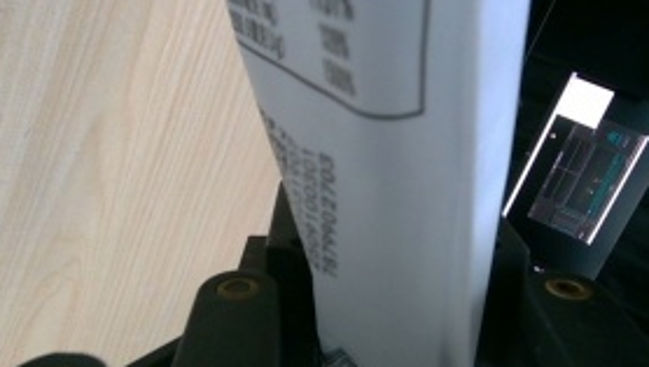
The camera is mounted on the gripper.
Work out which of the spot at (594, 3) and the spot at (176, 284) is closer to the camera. the spot at (176, 284)
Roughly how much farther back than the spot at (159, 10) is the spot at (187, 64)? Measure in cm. approx. 3.5 cm
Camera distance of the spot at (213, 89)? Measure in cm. approx. 29.6 cm
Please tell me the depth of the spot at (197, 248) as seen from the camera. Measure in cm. approx. 36.0 cm
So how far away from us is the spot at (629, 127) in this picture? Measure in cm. approx. 177.2 cm
